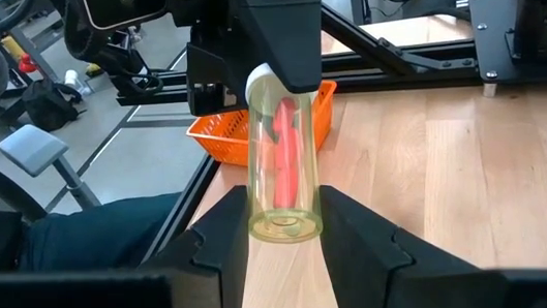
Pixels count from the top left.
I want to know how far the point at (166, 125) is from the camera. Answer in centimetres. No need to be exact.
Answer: around 211 centimetres
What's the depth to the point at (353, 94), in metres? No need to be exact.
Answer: around 0.44 metres
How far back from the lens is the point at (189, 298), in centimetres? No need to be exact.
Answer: around 4 centimetres
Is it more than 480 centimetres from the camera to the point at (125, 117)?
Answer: no
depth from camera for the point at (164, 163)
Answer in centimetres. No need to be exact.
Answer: around 182 centimetres
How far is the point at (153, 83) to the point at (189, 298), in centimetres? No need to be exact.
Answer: around 60 centimetres
